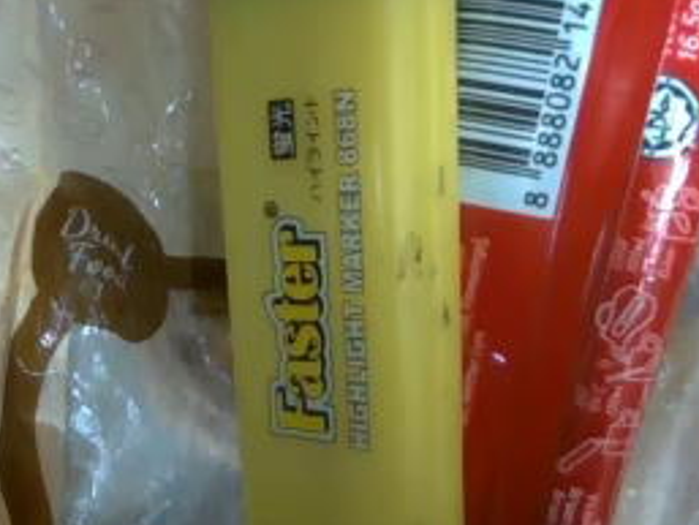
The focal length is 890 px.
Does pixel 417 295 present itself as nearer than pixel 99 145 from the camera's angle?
Yes

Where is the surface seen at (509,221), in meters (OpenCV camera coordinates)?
(0.017, -0.004, 0.093)

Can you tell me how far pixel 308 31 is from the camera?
8.5 centimetres

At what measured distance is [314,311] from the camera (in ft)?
0.29

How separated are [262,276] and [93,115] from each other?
0.03 meters

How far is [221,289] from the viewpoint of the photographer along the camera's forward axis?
106mm

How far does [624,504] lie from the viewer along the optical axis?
110 millimetres

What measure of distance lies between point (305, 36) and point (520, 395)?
43 millimetres

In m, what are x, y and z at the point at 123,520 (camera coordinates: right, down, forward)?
(-0.031, 0.036, 0.120)

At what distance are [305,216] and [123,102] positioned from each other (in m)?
0.03

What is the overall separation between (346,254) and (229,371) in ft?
0.10

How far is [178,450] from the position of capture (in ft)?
0.38

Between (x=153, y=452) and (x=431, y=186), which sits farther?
(x=153, y=452)

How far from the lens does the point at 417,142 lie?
0.08 m

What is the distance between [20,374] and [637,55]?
86mm

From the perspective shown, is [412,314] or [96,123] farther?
[96,123]

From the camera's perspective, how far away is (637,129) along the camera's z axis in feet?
0.29

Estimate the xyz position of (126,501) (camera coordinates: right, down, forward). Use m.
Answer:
(-0.031, 0.033, 0.119)

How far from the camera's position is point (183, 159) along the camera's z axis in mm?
104

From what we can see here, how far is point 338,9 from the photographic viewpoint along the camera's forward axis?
84 millimetres
